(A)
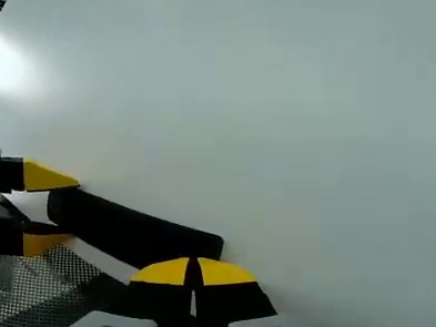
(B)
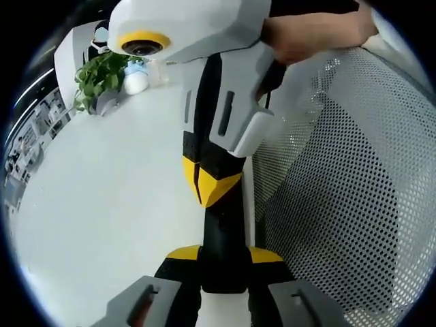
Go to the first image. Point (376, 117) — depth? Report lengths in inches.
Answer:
5.0in
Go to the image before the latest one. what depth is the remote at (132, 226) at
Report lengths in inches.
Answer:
5.4in
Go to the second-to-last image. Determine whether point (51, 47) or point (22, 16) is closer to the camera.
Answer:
point (51, 47)
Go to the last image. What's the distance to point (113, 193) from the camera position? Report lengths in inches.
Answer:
6.5in
